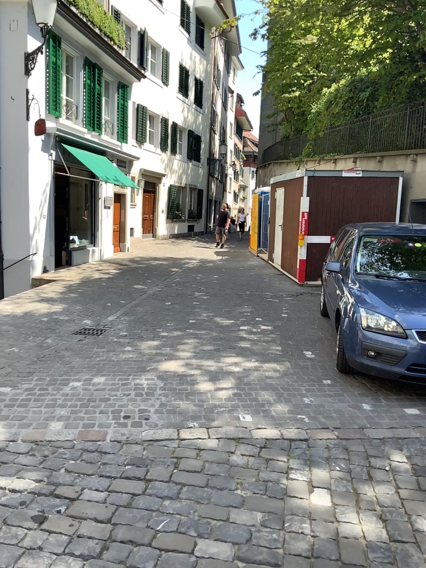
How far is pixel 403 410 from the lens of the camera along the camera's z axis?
3.87 metres

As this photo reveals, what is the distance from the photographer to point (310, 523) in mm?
2430

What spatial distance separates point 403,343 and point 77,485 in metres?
2.73

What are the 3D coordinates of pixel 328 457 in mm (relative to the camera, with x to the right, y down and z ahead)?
(757, 1156, 3123)

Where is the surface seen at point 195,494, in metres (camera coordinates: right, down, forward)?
(-0.10, 1.18, 2.63)

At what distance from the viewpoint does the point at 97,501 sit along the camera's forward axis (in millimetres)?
2537

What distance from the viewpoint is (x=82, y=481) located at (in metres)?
2.72

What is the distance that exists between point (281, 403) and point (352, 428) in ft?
2.03

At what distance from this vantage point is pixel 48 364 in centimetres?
459

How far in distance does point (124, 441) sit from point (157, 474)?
19.4 inches

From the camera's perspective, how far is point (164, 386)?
419cm

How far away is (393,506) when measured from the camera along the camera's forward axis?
260 cm

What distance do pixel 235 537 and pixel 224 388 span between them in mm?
1923

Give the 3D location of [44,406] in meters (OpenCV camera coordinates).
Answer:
(-1.33, 0.97, 3.70)

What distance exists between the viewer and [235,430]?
3.45 metres

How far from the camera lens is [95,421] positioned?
11.4ft
